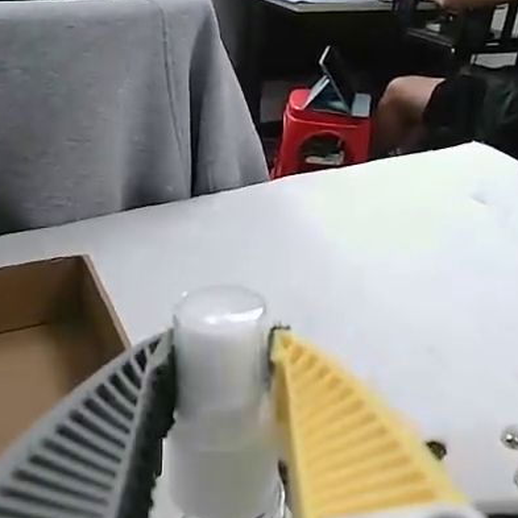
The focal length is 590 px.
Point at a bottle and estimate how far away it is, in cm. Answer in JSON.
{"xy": [224, 484], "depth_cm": 12.6}
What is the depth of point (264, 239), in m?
0.593
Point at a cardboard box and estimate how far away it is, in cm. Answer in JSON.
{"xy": [13, 335], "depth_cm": 45.0}
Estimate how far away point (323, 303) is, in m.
0.510
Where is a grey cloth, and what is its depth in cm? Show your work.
Position in the image: (25, 115)
Edges: (38, 3), (44, 225)
Size in the image = √((44 - 38)² + (225 - 3)²) = 222 px
Physical size ≈ 20.6 cm
Distance from the camera = focal length · physical size / size in the image = 590 · 20.6 / 222 = 54.7 cm
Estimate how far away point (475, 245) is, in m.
0.582
